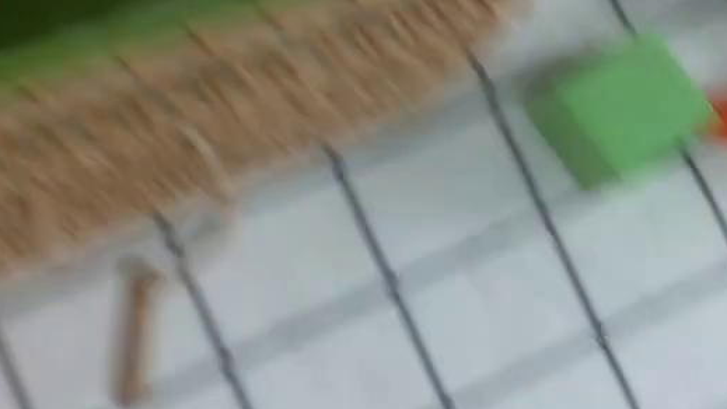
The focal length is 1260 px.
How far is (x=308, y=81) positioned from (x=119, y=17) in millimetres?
122

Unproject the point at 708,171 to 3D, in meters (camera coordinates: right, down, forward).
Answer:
(0.102, -0.009, 0.367)

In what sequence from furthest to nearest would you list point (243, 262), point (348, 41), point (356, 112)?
point (243, 262)
point (356, 112)
point (348, 41)

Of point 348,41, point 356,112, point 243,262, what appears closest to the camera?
point 348,41

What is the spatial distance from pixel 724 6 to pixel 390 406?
156 millimetres

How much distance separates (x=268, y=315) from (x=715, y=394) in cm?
12.9

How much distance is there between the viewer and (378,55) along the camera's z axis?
246mm

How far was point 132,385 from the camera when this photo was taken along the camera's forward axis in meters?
0.340

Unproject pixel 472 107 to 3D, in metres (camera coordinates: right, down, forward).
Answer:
(0.031, -0.028, 0.361)

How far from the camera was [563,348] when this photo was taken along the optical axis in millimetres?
355

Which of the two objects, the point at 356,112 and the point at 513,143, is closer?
the point at 356,112

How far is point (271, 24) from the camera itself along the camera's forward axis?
0.764ft

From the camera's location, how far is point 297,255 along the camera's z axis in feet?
1.146

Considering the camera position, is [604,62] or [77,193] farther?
[604,62]

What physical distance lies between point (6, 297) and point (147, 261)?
0.117 ft

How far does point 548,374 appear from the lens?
1.159 feet

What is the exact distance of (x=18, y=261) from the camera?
317 mm

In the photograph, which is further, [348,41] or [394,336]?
[394,336]

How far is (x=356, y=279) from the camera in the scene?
1.149 feet

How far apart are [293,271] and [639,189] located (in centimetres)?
10.3

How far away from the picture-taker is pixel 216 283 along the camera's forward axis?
1.134 ft

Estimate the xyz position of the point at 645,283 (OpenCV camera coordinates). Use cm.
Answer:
(8.1, 2.3, 36.0)
